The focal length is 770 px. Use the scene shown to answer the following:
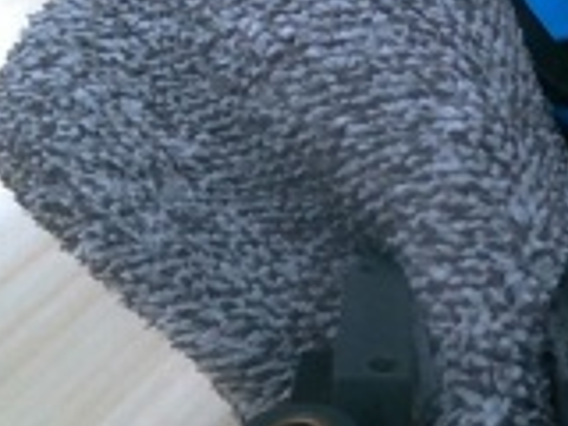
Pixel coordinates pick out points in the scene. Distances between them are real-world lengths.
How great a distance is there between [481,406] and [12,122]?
7.6 cm

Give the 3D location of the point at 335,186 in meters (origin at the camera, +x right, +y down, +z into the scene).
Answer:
(0.007, -0.003, 0.095)

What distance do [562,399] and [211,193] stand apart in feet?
0.165

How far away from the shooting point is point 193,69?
9.9 centimetres

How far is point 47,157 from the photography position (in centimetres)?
10.8

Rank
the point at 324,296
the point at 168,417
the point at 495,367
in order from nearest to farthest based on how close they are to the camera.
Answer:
the point at 495,367
the point at 324,296
the point at 168,417

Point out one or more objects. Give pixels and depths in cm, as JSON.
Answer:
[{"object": "grey knitted cloth", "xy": [317, 140], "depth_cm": 9.4}]

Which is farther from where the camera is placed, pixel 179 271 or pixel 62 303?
pixel 62 303

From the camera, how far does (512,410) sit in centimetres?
8.0

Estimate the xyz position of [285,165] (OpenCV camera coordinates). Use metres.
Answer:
(0.001, -0.006, 0.097)

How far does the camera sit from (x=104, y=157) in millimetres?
103

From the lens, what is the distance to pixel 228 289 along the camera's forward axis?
0.105 m

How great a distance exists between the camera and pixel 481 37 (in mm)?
98

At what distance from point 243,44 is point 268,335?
0.038m

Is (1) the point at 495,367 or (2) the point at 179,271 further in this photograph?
(2) the point at 179,271

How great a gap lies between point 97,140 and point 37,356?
0.440 ft

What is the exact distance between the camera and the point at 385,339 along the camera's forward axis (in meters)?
0.079

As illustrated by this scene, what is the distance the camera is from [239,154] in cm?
9.9
